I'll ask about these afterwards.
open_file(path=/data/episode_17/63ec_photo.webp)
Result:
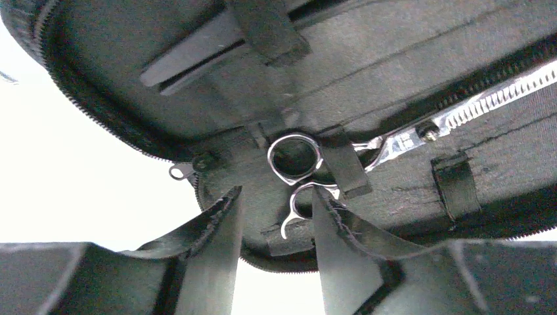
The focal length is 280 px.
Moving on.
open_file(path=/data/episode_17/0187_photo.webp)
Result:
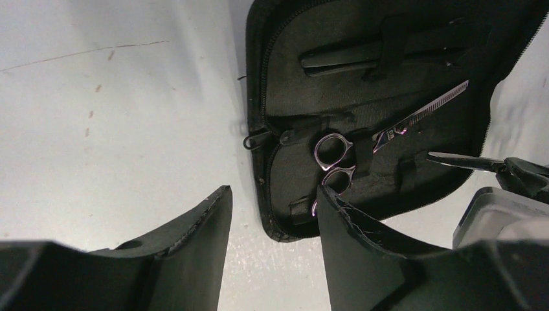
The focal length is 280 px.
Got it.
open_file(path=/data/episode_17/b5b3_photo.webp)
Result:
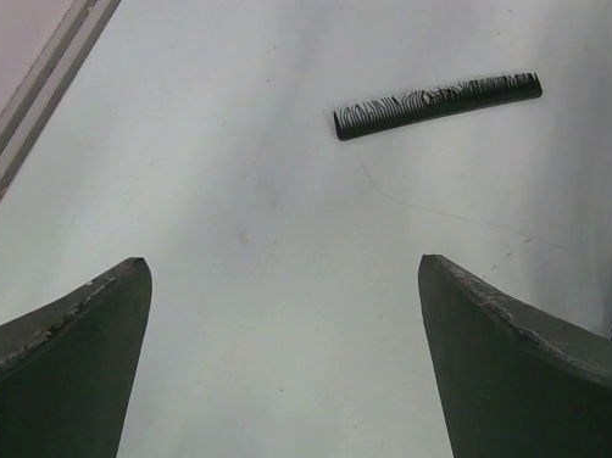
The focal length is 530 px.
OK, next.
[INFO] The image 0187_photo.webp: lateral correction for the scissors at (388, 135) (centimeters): 9.1 to the right
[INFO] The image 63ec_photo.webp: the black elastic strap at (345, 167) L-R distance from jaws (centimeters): 3.4 to the right
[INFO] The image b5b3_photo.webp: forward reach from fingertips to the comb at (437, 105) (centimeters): 24.2
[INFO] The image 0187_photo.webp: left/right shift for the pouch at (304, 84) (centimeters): 1.9 to the right
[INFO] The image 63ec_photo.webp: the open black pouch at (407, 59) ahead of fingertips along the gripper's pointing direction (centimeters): 2.7
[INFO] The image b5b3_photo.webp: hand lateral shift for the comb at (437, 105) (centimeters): 11.8 to the right
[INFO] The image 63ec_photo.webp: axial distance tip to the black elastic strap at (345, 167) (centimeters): 0.6
